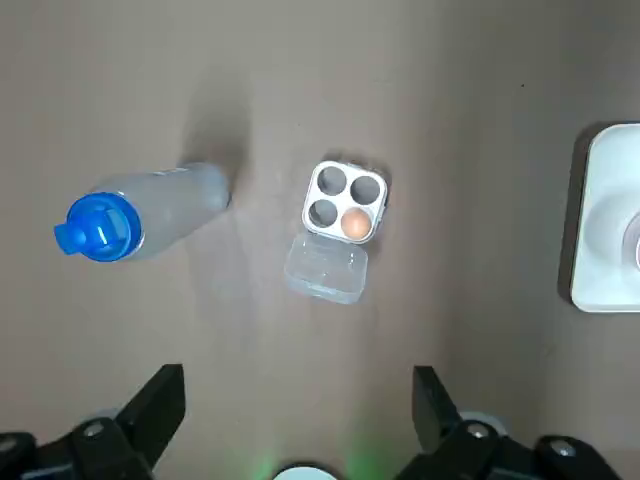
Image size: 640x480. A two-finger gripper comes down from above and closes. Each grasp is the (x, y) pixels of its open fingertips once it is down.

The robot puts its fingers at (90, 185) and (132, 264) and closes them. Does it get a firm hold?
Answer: Yes

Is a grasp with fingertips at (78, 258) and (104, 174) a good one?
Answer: Yes

